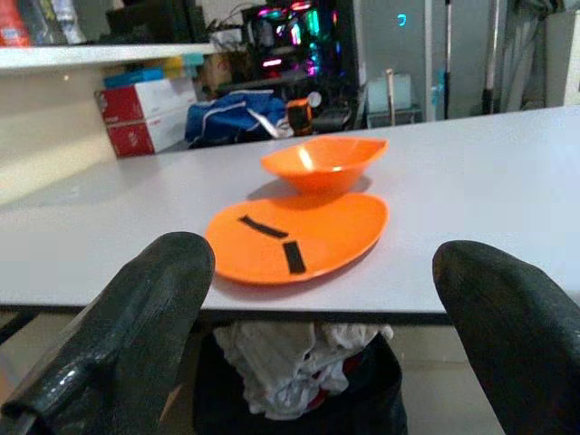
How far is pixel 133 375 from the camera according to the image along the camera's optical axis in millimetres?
62

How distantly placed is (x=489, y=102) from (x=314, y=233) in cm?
74.9

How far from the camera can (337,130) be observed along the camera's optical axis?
0.96 meters

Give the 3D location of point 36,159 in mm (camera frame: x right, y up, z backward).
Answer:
(-615, 143, -877)

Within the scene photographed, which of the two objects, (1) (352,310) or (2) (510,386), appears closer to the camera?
(2) (510,386)

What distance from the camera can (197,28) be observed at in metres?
1.26

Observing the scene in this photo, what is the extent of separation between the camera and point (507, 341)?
2.79 inches

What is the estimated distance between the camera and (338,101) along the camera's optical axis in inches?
49.11

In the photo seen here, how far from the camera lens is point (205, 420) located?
80.2 centimetres

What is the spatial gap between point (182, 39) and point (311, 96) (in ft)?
1.49

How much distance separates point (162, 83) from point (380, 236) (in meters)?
0.96

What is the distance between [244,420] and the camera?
2.668ft

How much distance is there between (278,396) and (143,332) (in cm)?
81.9

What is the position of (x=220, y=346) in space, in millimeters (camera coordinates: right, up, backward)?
(-188, -330, -952)

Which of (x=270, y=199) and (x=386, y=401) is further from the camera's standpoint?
(x=386, y=401)

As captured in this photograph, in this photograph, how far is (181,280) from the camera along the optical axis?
0.08 metres

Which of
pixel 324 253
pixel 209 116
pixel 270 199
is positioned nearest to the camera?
pixel 324 253

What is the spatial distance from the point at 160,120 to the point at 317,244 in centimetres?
87.2

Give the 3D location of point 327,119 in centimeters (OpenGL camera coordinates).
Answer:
(8.8, 25.9, -96.2)

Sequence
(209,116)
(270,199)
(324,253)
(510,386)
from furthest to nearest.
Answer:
1. (209,116)
2. (270,199)
3. (324,253)
4. (510,386)

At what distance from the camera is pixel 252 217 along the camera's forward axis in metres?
0.49

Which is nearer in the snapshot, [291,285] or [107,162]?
[291,285]

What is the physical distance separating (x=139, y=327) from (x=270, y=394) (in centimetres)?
81.1
